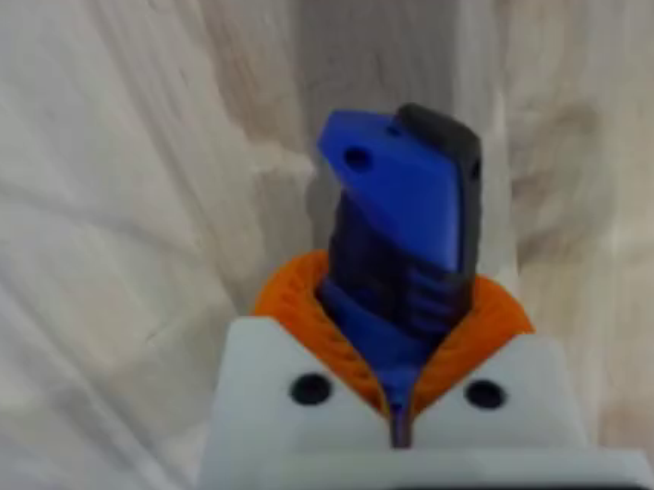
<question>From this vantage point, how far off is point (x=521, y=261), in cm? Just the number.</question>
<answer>26.7</answer>
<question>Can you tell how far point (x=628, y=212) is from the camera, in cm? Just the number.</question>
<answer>25.3</answer>
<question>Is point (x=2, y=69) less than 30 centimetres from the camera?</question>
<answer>yep</answer>
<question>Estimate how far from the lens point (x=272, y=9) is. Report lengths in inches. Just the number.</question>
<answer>7.8</answer>
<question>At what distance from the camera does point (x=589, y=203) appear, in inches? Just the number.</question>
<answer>9.8</answer>
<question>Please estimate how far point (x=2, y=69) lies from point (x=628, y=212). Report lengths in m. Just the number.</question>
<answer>0.263</answer>
